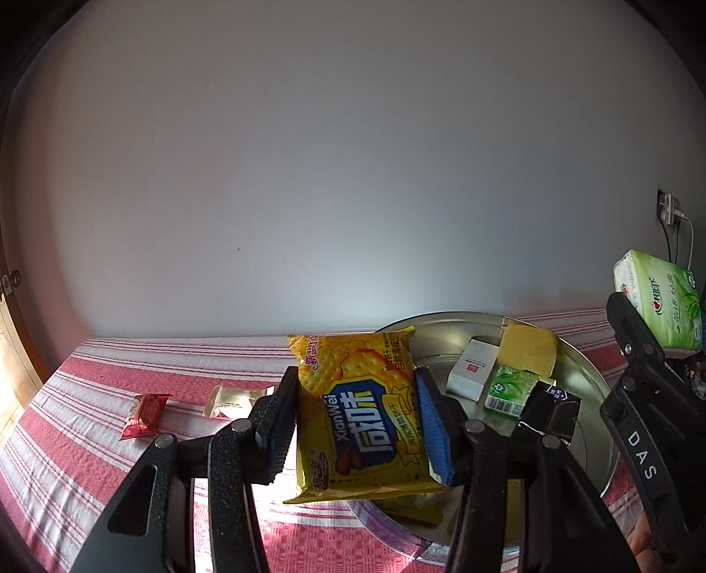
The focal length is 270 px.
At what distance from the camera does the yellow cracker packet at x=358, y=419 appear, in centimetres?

9.0 cm.

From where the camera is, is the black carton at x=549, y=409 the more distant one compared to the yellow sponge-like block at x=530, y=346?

No.

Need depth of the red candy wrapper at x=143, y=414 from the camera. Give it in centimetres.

20.6 cm.

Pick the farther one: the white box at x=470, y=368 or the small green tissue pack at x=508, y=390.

The white box.

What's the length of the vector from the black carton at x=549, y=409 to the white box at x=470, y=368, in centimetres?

10.5 cm.

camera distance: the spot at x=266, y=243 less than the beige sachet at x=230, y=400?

No.

